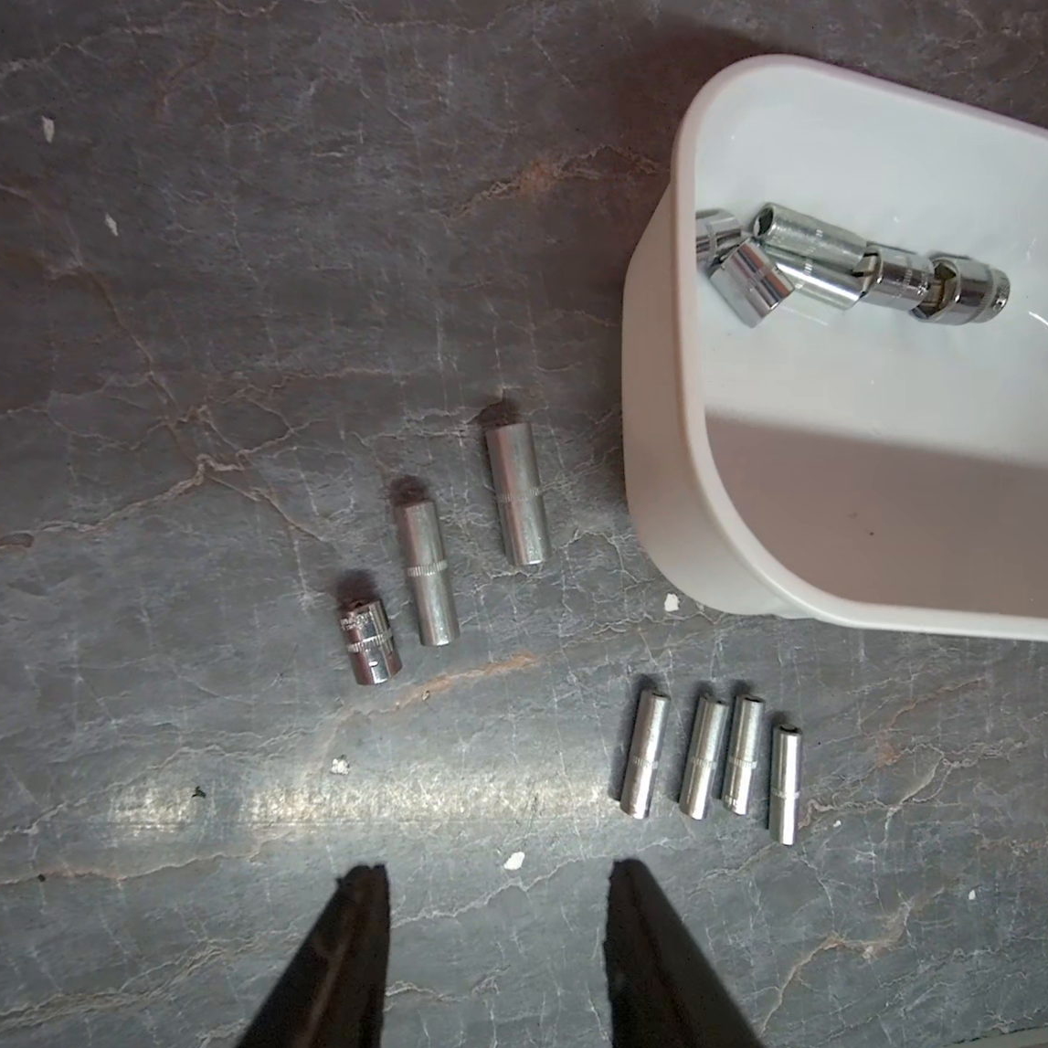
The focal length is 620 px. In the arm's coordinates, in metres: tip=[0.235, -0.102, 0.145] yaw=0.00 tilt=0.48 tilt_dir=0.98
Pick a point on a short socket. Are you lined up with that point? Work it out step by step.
Short socket: pixel (365, 622)
Where the gripper would land: (395, 673)
Error right in the picture: about -0.010 m
Error up in the picture: about 0.018 m
Picture right, in the arm's axes = (cos(yaw), sin(yaw)) = (cos(0.00), sin(0.00)) = (1.000, 0.000)
Picture up, in the arm's axes = (-sin(yaw), cos(yaw)) = (0.000, 1.000)
Move = error right * picture right + error up * picture up = -0.010 * (1.000, 0.000) + 0.018 * (0.000, 1.000) = (-0.010, 0.018) m
Goal = tip + move = (0.235, -0.102) + (-0.010, 0.018) = (0.225, -0.084) m
Distance to move = sqrt((-0.010)^2 + 0.018^2) = 0.021 m
Lined up (within 0.02 m)? 0.021 >= 0.02, so no
